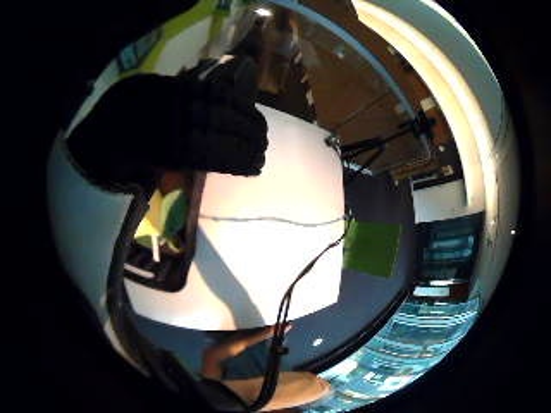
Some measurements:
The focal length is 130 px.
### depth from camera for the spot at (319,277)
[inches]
Around 17.8 inches.

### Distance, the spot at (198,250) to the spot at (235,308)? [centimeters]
Around 21.4 centimeters.

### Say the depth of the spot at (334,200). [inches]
Around 20.6 inches.

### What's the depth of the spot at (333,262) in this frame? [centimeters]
Around 49.1 centimeters.

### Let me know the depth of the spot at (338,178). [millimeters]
Around 552 millimeters.

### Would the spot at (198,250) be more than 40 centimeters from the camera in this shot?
No.

